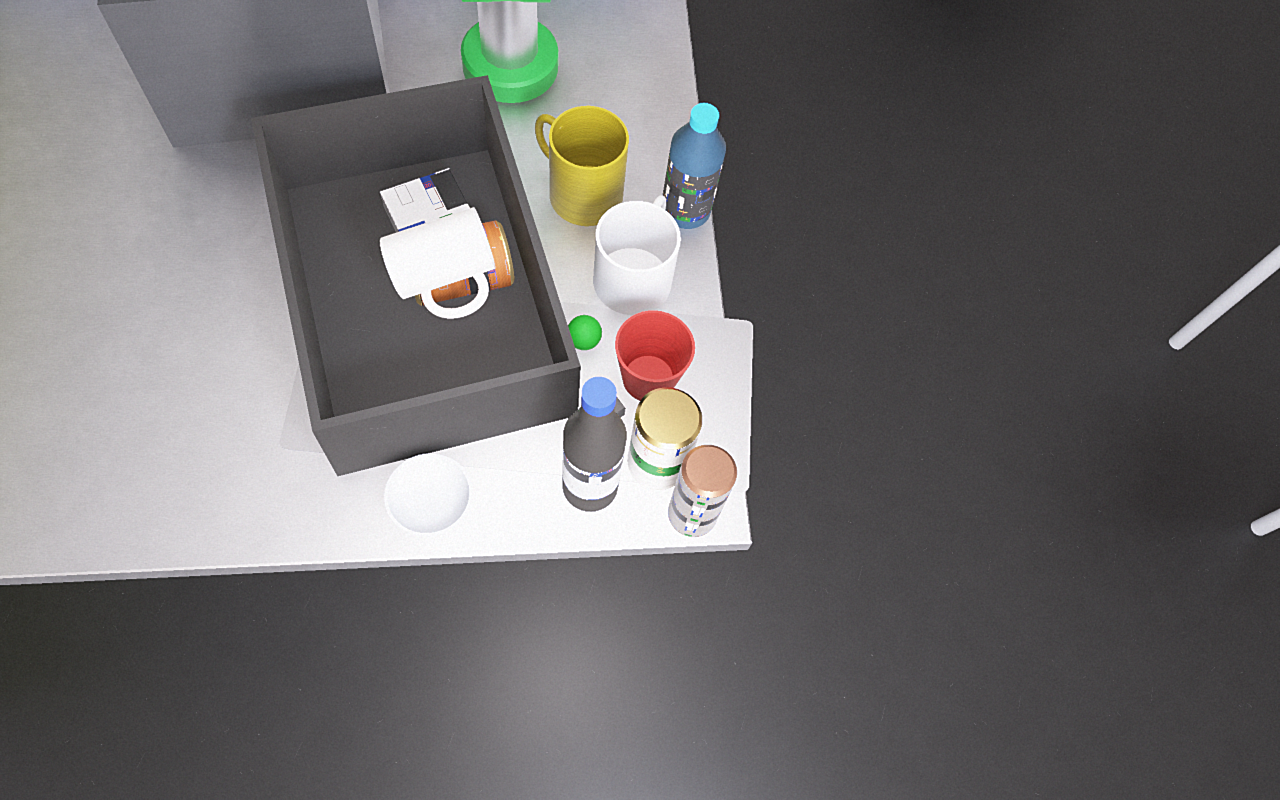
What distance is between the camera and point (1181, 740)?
5.346 feet

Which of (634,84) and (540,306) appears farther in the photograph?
(634,84)

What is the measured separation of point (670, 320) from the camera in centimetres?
106.6

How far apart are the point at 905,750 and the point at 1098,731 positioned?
1.068ft

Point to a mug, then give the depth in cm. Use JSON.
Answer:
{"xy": [440, 259], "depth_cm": 100.5}

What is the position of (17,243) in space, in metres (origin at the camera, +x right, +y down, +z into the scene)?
(-0.702, -0.176, 1.128)

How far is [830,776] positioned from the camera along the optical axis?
156.4cm

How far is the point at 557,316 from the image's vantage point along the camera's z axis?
1.003 metres

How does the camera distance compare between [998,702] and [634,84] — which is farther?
[998,702]

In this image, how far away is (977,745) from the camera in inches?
63.02

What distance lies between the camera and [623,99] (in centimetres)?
128.3

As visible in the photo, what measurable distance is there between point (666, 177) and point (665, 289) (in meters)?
0.136

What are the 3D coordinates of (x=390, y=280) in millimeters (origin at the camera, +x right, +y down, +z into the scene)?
(-284, -136, 1140)

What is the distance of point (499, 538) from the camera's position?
40.47 inches

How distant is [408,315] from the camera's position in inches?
44.20

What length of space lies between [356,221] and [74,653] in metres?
0.899

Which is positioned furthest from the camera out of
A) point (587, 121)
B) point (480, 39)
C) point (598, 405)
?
point (480, 39)

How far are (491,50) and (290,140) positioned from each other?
0.273 m
